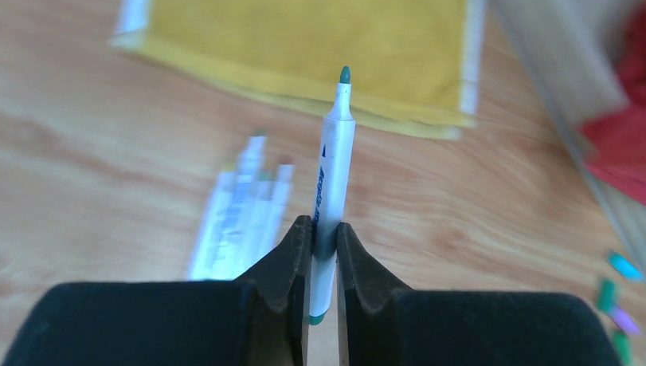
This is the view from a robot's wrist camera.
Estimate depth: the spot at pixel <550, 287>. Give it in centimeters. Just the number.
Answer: 30.5
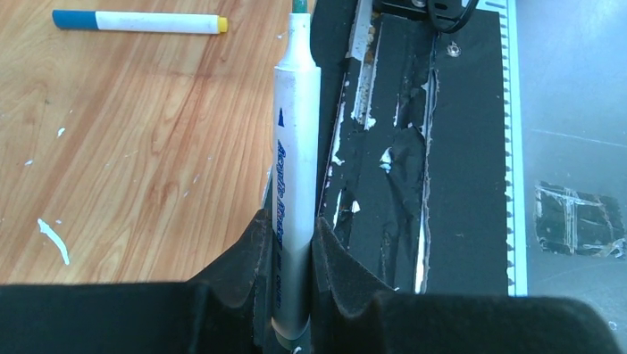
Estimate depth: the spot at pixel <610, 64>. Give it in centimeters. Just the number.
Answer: 31.2
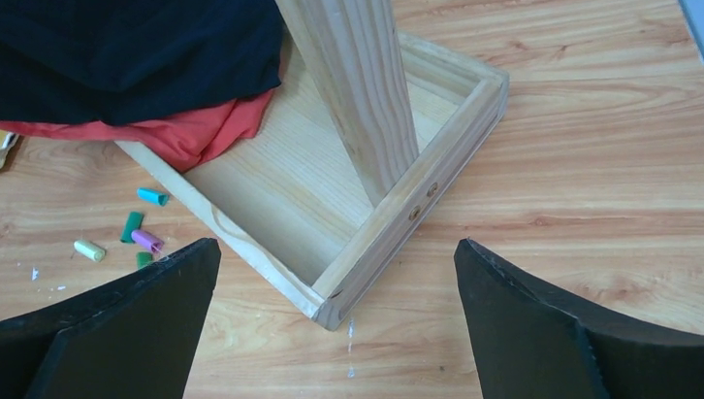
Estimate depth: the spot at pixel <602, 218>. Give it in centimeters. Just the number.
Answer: 30.5
